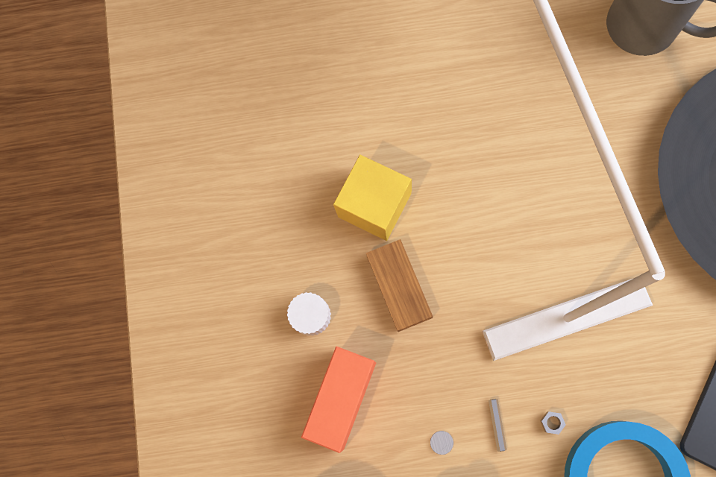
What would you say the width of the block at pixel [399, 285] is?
About 36 mm.

